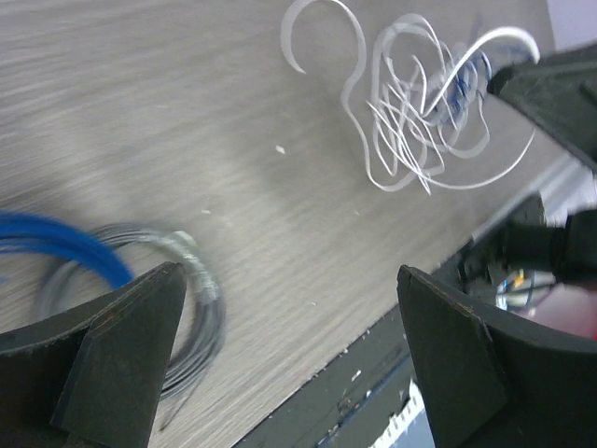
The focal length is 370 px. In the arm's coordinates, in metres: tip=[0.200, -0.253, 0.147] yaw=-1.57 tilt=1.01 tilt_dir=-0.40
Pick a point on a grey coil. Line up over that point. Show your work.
Grey coil: at (191, 361)
Where the gripper would land: (198, 254)
Error right in the image ≈ -0.003 m
Error up in the image ≈ -0.075 m
Image right, in the arm's axes = (cos(yaw), sin(yaw)) = (cos(-1.57), sin(-1.57)) = (0.001, -1.000)
Image up, in the arm's axes = (-sin(yaw), cos(yaw)) = (1.000, 0.001)
Move = error right × image right + error up × image up = -0.003 × (0.001, -1.000) + (-0.075) × (1.000, 0.001) = (-0.075, 0.003) m
Goal = tip + move = (0.200, -0.253) + (-0.075, 0.003) = (0.125, -0.250) m
Length of the move = √((-0.075)² + 0.003²) = 0.075 m
Lined up before moving (within 0.02 m)? 0.075 ≥ 0.02, so no
